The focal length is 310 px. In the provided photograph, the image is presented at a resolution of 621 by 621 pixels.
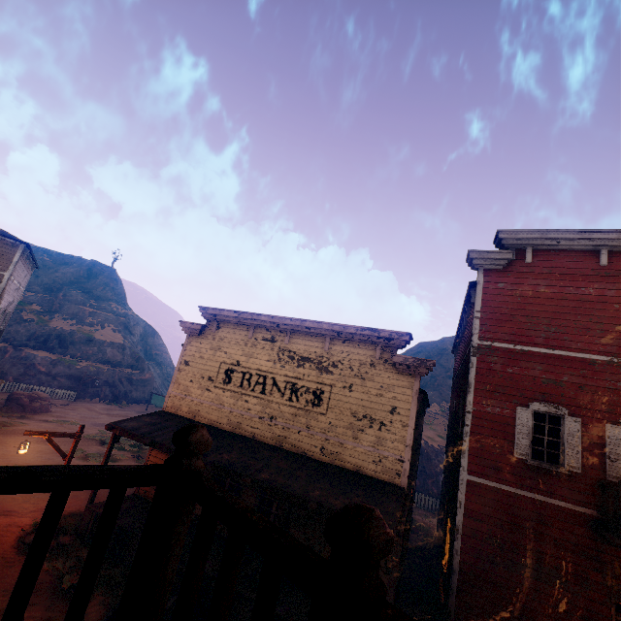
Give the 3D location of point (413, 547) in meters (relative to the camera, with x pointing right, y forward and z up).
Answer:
(5.26, 15.80, -12.07)

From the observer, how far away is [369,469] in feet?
32.1

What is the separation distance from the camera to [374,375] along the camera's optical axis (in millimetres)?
10656

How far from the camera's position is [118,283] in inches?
2404

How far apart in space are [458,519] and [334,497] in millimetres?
3656

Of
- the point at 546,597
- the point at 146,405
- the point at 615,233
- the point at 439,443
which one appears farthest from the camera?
the point at 146,405

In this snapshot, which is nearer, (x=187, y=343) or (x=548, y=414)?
(x=548, y=414)

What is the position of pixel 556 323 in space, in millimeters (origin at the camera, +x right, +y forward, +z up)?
(7433, 9383, -396)

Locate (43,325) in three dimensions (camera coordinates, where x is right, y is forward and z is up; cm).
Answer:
(-3347, 3888, -188)

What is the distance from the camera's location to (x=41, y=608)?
24.6ft

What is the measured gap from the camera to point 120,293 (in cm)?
6075

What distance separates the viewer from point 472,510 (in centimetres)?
866

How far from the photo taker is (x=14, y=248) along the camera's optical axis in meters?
18.9

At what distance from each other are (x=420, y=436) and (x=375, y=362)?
8.33 metres

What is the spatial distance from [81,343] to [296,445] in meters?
40.0

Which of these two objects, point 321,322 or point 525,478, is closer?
point 525,478

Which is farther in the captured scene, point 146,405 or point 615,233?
point 146,405

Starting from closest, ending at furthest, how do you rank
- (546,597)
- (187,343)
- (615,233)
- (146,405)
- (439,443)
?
1. (546,597)
2. (615,233)
3. (187,343)
4. (439,443)
5. (146,405)

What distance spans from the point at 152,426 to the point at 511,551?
11651 mm

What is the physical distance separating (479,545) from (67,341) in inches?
1823

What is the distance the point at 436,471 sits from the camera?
27.5 meters

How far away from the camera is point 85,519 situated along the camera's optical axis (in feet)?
34.9

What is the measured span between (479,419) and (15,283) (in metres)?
28.3
